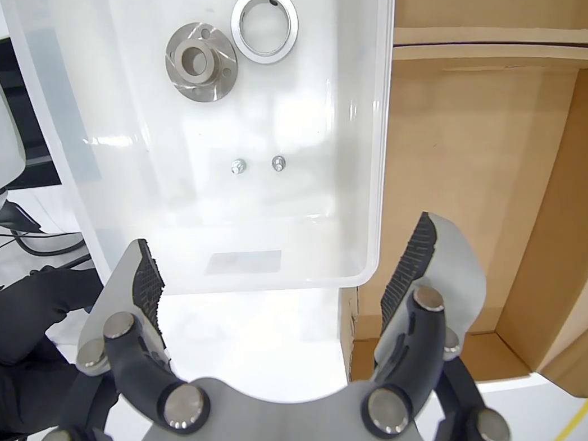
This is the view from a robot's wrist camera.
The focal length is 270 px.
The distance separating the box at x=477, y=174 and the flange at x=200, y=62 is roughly 0.264 m.
